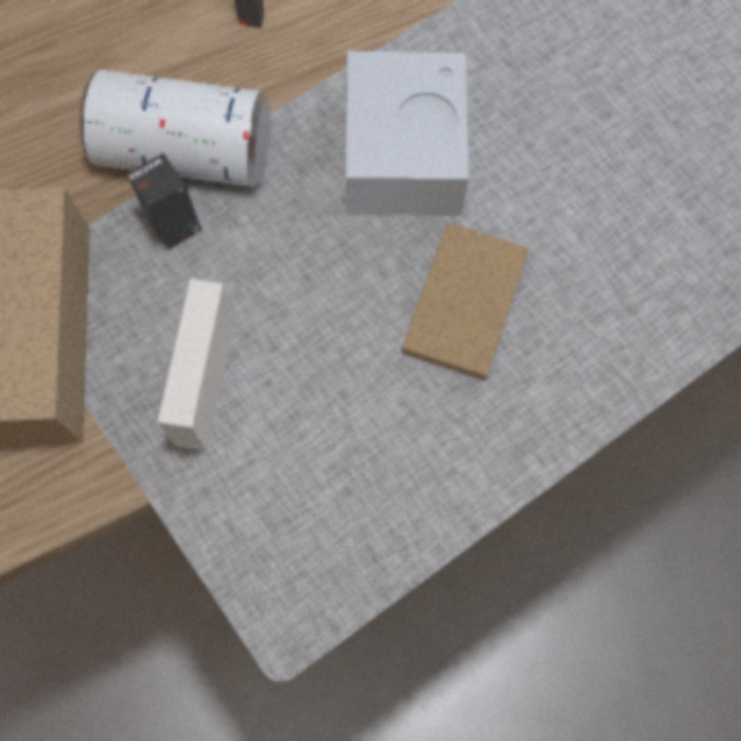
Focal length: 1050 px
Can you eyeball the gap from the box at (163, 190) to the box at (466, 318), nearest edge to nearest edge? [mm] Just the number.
166

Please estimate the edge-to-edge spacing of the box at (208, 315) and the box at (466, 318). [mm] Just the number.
119

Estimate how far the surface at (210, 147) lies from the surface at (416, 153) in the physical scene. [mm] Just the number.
140

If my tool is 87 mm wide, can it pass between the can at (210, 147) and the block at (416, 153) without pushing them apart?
Nope

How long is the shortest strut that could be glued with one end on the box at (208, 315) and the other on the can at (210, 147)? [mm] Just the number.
90

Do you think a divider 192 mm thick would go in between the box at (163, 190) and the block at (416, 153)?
Nope

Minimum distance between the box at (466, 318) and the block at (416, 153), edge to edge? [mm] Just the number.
11

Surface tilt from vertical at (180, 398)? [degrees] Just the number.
90

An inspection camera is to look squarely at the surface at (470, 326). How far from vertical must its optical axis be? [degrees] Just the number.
0

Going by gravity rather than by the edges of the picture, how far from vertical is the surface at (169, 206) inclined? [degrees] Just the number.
1

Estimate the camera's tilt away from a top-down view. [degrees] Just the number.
17

